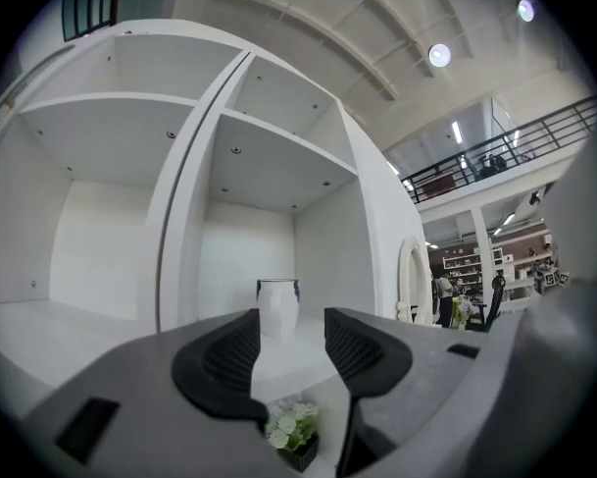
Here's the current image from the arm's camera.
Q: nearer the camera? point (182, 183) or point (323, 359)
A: Point (182, 183)
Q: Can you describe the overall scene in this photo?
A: A gripper with dark fingers faces a white shelving unit with open compartments in a large indoor space. Some items sit in the compartments, and the background shows an upper level with a railing and a busy area below it. The ceiling is pale with exposed beams and bright lights.
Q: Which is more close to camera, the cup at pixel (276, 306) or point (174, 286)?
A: Point (174, 286)
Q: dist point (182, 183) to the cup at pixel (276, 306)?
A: 8.1 inches
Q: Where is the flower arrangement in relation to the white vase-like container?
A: The flowers are below the white container, in a lower part of the shelving unit.
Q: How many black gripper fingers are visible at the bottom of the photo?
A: Two fingers
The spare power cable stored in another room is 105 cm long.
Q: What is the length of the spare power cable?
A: 105 cm
